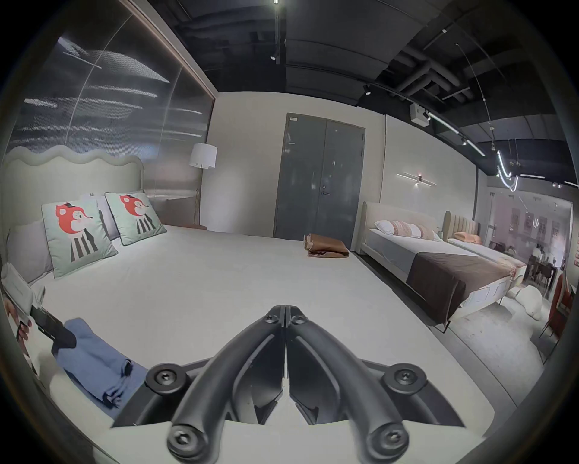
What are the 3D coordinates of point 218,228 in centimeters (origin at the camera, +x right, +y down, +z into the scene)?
(-127.8, -7.9, 290.7)

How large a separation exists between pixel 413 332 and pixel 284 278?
21.46 inches

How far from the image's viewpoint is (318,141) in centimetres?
267.5

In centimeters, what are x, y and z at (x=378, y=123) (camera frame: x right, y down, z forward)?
(171.2, -210.4, 259.0)

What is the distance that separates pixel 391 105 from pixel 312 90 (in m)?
1.737

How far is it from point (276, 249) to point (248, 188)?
2.008m

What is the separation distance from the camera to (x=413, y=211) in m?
2.811

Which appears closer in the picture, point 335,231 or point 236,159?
point 236,159

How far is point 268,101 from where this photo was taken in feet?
8.134

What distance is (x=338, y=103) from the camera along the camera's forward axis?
2.504 m

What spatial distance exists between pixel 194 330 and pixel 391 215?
10.509ft

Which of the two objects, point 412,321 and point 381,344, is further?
point 412,321

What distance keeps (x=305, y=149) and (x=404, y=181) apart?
2.066m

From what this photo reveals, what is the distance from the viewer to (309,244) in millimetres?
1103

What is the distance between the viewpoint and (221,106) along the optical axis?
2.465 metres

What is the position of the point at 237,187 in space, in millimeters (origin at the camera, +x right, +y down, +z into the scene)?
(-886, -777, 2789)

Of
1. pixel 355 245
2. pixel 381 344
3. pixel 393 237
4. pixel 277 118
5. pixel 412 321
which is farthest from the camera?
pixel 355 245

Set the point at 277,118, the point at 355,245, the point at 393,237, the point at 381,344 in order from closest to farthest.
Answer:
the point at 381,344 → the point at 393,237 → the point at 277,118 → the point at 355,245

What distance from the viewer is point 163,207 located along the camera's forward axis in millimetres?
1788

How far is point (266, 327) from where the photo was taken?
83 mm

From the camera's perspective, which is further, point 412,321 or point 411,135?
point 411,135

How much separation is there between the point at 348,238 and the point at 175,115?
11.191ft

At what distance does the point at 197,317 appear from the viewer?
399mm
